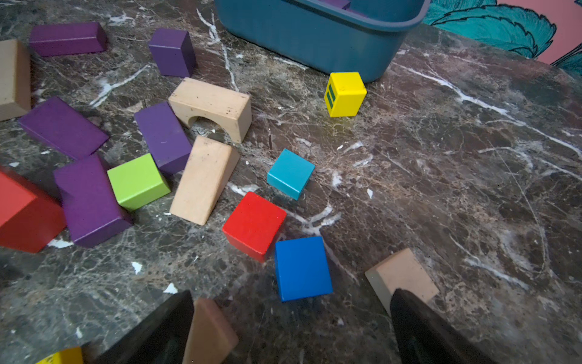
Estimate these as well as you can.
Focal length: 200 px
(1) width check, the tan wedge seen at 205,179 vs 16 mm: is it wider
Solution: yes
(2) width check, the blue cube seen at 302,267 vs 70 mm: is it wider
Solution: no
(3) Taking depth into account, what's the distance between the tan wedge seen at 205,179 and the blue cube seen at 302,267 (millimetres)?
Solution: 92
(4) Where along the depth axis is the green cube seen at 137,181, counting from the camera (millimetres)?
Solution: 147
